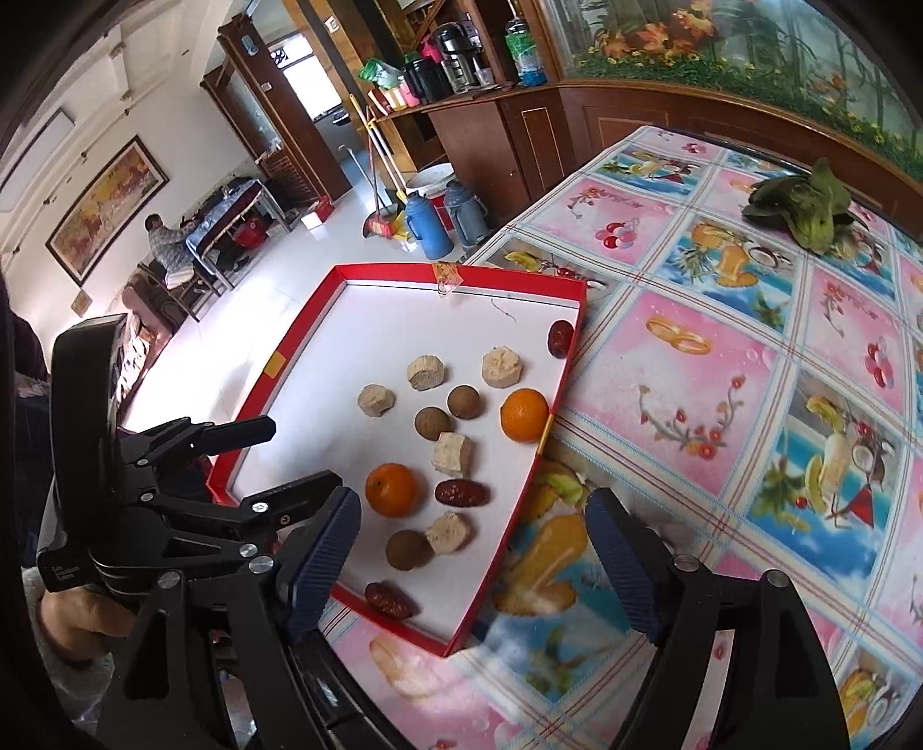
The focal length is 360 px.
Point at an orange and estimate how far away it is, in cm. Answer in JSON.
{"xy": [524, 412], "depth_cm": 20.2}
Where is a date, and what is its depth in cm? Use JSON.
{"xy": [460, 493], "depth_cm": 20.1}
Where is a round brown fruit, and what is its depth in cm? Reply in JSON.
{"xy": [466, 404], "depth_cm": 22.9}
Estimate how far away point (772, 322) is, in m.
0.202
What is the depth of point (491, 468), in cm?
21.9
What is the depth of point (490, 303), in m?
0.291
